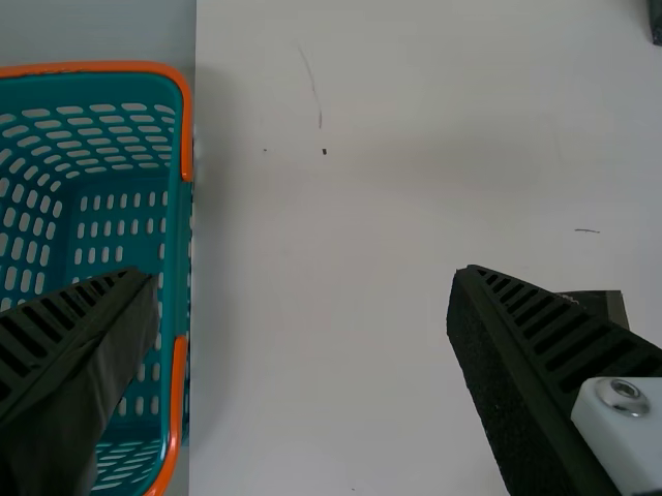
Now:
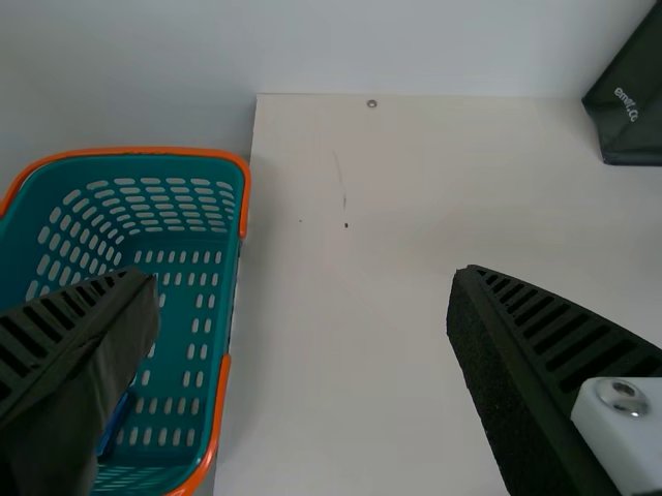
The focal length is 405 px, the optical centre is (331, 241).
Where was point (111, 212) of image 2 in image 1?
[33, 153]
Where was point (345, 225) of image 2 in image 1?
[323, 152]
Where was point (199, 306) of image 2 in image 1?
[162, 257]
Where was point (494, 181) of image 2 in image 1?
[508, 79]
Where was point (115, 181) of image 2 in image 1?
[23, 114]
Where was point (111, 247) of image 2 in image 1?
[45, 196]
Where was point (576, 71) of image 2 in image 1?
out of view
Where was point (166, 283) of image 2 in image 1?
[121, 233]
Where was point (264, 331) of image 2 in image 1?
[231, 291]
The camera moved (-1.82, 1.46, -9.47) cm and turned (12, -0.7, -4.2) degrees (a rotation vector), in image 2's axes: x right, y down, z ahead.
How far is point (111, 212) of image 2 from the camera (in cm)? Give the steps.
Same point in image 1: (33, 153)
Lens distortion: small
Corrected for the turn = (33, 153) rotated by (-12, 0.7, 4.2) degrees = (53, 219)
Shift in x = 53 - 111 = -58 px
Pixels from centre = 53 - 331 = -278 px
Depth = (focal length * move right - pixels from centre * move ahead) / shift = (405 * (-1.82) - (-278) * (-9.47)) / (-58) = (-737.1 - 2632.66) / (-58) = -3369.76 / (-58) = 58.1 cm
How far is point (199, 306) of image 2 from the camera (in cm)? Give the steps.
Same point in image 1: (162, 257)
Lens distortion: small
Corrected for the turn = (162, 257) rotated by (-12, 0.7, 4.2) degrees = (159, 331)
Shift in x = 159 - 199 = -40 px
Pixels from centre = 159 - 331 = -172 px
Depth = (focal length * move right - pixels from centre * move ahead) / shift = (405 * (-1.82) - (-172) * (-9.47)) / (-40) = (-737.1 - 1628.84) / (-40) = -2365.94 / (-40) = 59.1 cm
